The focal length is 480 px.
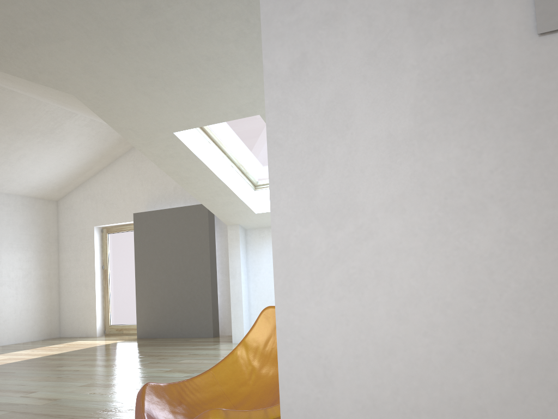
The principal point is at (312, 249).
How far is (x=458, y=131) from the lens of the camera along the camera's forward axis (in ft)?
2.13

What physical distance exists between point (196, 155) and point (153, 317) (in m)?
4.00

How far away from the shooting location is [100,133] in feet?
27.5

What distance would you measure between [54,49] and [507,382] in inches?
188

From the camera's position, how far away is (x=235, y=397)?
184 centimetres

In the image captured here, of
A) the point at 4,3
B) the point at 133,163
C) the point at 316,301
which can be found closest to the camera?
the point at 316,301

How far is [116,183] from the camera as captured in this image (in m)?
9.34

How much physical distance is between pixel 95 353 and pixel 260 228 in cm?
288

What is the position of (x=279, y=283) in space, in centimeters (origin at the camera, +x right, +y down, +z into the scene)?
(-5, 5, 74)

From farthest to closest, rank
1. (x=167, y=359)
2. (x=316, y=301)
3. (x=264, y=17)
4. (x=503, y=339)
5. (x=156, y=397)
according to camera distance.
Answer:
1. (x=167, y=359)
2. (x=156, y=397)
3. (x=264, y=17)
4. (x=316, y=301)
5. (x=503, y=339)

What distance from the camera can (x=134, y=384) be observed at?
14.1ft

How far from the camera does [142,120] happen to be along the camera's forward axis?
16.5 ft

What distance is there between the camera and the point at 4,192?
8879 millimetres

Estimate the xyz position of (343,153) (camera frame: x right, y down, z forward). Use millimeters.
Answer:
(46, -141, 712)

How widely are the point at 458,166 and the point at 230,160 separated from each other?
5750mm

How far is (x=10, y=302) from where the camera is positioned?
29.0ft

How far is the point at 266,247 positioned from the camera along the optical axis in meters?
7.06

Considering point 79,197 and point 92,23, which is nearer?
point 92,23

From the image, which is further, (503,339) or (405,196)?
(405,196)

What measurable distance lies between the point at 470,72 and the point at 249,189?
6.07m

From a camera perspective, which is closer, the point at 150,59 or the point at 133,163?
the point at 150,59

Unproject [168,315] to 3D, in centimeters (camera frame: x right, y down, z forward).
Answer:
(-248, 114, 834)

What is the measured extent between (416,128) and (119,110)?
16.0 feet
